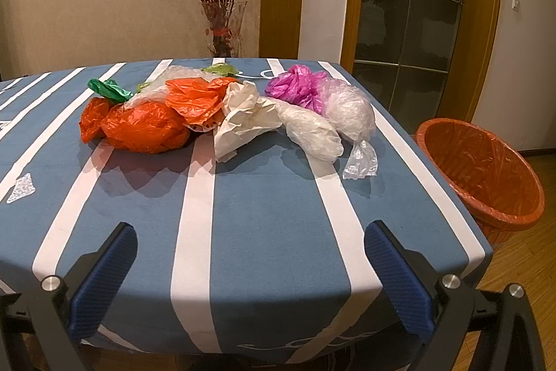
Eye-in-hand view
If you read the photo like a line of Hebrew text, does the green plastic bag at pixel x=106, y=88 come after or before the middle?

after

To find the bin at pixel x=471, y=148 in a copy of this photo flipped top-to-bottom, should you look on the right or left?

right

